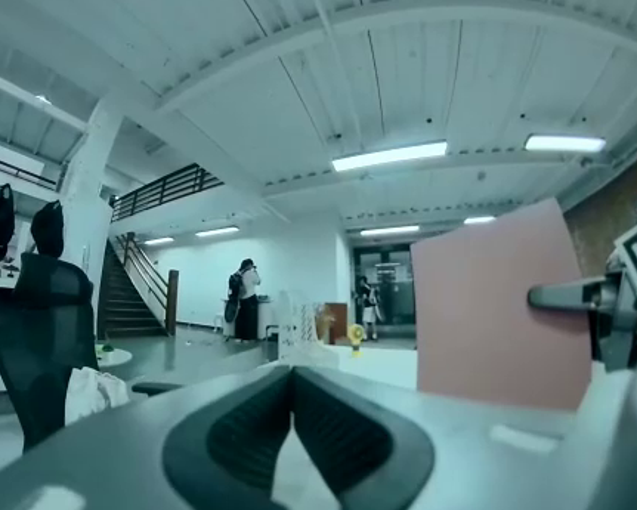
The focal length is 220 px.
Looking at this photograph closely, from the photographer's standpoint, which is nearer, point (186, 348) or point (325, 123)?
point (325, 123)

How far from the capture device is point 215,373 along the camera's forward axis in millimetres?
2253

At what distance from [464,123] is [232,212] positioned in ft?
13.27

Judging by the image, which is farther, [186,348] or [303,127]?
[186,348]

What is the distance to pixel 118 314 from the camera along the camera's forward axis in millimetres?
3094

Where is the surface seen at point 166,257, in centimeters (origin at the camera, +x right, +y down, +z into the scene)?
(-390.9, 7.7, 495.6)

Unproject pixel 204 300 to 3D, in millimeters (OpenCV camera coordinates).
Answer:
(-2521, 1040, 4519)

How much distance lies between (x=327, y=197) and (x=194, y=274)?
3.47m

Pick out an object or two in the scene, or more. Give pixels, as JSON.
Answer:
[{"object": "folder", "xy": [497, 309]}]

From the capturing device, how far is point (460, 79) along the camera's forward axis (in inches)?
62.11

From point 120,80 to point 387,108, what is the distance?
2.48 metres

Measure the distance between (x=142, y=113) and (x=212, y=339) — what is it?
11.625ft

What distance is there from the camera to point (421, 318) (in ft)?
1.09

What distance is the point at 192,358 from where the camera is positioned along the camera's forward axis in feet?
7.76

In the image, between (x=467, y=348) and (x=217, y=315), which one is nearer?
(x=467, y=348)

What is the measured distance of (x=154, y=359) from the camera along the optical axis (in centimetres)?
207.1

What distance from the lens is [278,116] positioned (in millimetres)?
2044

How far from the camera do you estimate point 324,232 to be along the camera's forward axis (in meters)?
4.23
